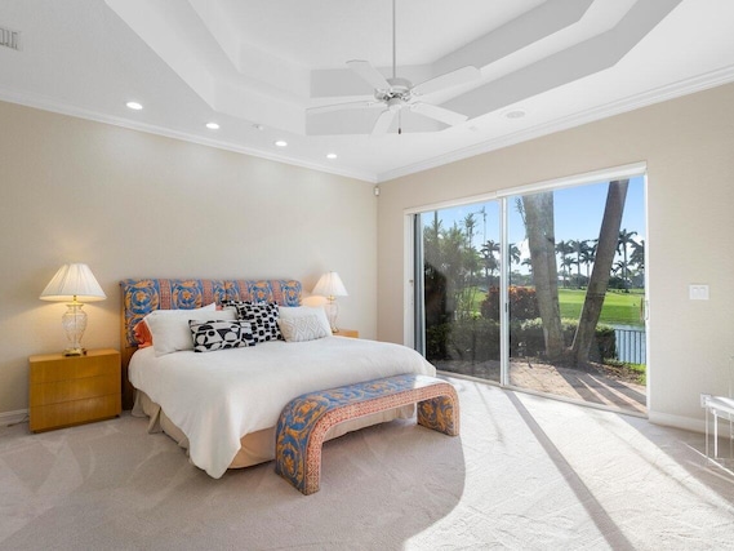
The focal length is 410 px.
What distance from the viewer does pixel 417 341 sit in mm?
5779

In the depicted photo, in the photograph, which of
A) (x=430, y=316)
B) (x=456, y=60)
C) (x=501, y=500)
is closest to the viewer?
(x=501, y=500)

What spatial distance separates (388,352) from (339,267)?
244 centimetres

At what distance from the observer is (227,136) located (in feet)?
14.3

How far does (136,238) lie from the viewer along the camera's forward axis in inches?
153

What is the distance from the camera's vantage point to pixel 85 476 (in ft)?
7.92

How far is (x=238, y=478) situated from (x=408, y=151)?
3929 millimetres

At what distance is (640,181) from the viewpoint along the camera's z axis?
148 inches

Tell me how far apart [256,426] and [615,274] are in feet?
11.4

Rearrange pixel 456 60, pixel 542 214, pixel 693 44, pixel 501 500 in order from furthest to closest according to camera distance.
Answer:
pixel 542 214 → pixel 456 60 → pixel 693 44 → pixel 501 500

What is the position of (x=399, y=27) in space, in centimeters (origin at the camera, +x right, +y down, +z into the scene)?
(24, -191, 316)

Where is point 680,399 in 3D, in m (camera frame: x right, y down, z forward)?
(2.54, 1.00, 3.42)

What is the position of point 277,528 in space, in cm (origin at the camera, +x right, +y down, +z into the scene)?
(-43, 123, 197)

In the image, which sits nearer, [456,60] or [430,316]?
[456,60]

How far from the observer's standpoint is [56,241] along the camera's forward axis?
3.46m

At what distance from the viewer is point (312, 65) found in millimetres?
3754

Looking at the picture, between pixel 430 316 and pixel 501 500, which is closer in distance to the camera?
pixel 501 500

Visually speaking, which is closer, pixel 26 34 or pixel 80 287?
pixel 26 34

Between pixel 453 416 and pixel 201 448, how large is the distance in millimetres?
1842

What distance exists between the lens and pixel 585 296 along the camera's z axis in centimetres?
412

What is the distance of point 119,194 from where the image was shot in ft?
12.5

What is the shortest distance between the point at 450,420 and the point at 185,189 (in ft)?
11.3

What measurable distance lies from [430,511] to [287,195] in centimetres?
394
